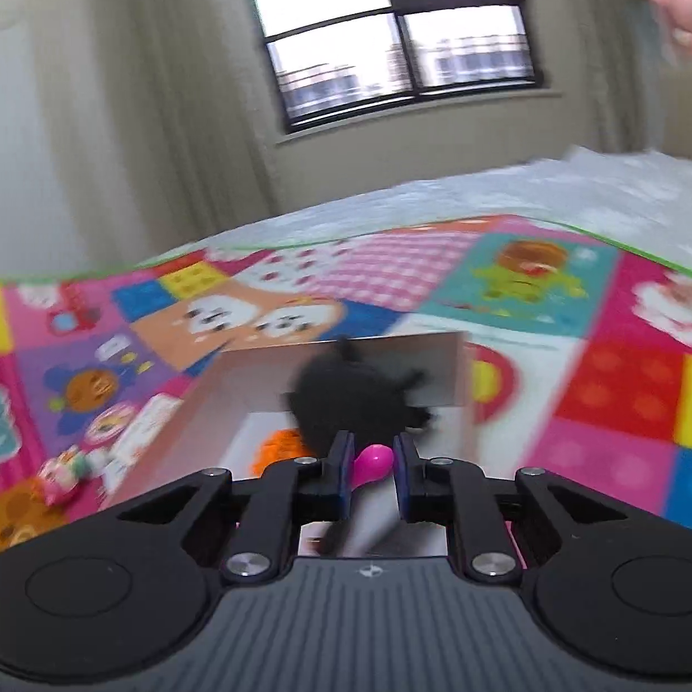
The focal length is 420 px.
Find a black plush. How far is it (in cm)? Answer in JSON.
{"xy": [338, 393], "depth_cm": 23.9}
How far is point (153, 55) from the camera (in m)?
1.444
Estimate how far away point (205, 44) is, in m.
1.442
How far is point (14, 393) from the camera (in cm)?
37.6
